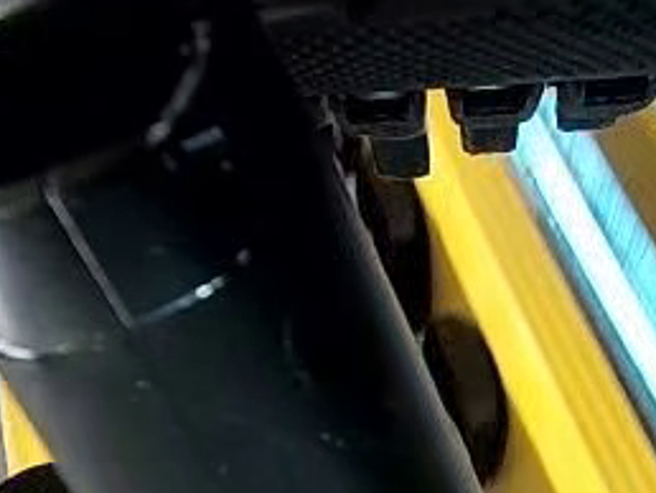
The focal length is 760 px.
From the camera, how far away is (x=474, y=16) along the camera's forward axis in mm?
69

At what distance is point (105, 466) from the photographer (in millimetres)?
62

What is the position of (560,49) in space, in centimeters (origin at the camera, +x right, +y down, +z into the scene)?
(2.4, -2.0, 8.0)

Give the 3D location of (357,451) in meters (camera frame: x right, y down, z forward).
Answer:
(0.002, 0.017, 0.063)

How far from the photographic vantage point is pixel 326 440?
6.2cm

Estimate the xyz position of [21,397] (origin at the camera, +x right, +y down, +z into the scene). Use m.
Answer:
(-0.025, 0.012, 0.064)

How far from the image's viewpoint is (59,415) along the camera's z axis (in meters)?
0.061

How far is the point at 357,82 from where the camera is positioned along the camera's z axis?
9.2 centimetres

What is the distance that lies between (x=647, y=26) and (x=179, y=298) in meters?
0.050

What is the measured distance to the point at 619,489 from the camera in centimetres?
50.5

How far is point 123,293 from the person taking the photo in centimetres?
5.6

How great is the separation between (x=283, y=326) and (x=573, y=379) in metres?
0.545

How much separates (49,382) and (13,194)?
0.048ft

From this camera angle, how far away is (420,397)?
0.230 ft

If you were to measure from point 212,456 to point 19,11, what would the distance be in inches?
1.34

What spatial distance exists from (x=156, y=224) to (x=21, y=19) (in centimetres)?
1.6

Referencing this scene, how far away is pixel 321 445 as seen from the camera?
0.062 metres

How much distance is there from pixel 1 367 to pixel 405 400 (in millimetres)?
33
